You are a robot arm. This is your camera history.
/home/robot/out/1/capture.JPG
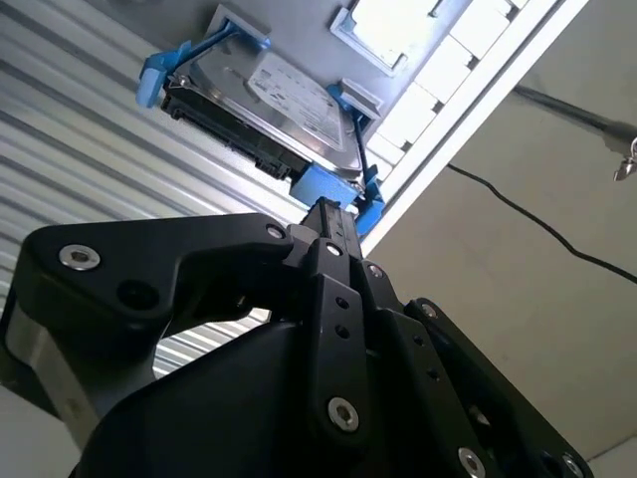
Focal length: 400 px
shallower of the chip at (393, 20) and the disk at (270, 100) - The disk
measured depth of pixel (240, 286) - 4.3 in
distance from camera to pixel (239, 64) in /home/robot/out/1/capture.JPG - 8.2 in
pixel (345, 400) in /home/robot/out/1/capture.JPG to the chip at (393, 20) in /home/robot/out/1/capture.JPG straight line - 10.5 in
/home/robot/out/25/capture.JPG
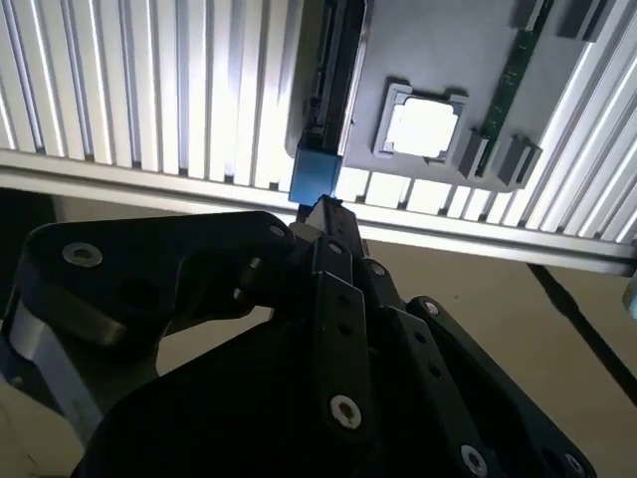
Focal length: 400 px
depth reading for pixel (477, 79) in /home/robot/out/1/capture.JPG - 12.0 in
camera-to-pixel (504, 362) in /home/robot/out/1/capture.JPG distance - 67.4 in
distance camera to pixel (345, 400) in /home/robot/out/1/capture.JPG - 2.7 in
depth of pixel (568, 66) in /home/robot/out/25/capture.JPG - 11.5 in
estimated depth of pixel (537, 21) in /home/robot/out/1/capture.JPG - 11.2 in
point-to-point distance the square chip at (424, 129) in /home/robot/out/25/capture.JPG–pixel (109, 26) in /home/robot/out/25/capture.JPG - 9.6 in
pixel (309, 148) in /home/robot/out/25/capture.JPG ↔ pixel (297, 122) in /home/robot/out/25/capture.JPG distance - 6.1 in
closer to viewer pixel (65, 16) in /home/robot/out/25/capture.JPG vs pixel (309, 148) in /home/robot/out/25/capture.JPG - Pixel (309, 148) in /home/robot/out/25/capture.JPG
